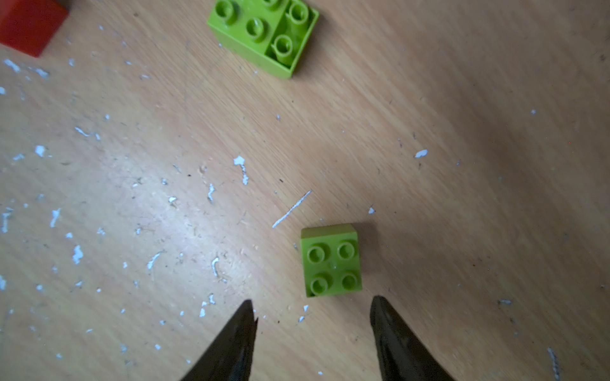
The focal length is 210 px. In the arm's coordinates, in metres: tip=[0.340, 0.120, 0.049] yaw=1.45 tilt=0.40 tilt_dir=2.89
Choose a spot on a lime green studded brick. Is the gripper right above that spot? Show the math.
Lime green studded brick: pixel (329, 243)
Going straight down, the gripper lands at: (308, 286)
Gap right in the picture ≈ 0.011 m
Gap up in the picture ≈ 0.022 m
Picture right, in the arm's axes = (cos(yaw), sin(yaw)) = (cos(1.45), sin(1.45)) = (0.121, 0.993)
Picture up, in the arm's axes = (-sin(yaw), cos(yaw)) = (-0.993, 0.121)
Move = gap right × picture right + gap up × picture up = 0.011 × (0.121, 0.993) + 0.022 × (-0.993, 0.121) = (-0.021, 0.014) m
New position = tip + move = (0.340, 0.120) + (-0.021, 0.014) = (0.319, 0.134) m
Distance to move = √((-0.021)² + 0.014²) = 0.025 m
Lined up (within 0.02 m)? 0.025 ≥ 0.02, so no
